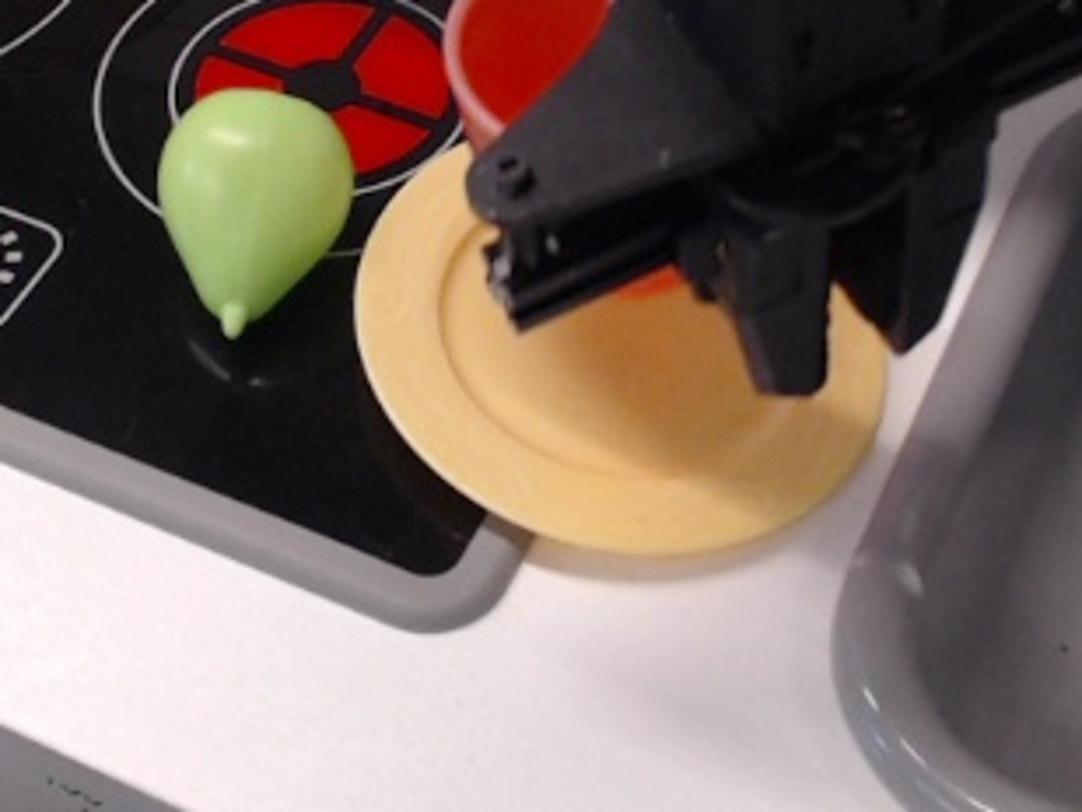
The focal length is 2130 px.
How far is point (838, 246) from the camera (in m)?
0.336
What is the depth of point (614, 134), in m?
0.280
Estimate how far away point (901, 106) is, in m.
0.298
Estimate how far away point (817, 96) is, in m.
0.275
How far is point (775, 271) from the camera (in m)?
0.295
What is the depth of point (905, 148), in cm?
29.4
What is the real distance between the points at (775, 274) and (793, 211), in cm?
1.0
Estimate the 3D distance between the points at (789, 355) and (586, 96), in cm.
5.8
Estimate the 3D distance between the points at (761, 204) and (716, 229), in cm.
0.7
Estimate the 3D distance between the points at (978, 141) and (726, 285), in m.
0.040
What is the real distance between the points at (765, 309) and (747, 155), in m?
0.025
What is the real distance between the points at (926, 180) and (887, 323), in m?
0.042
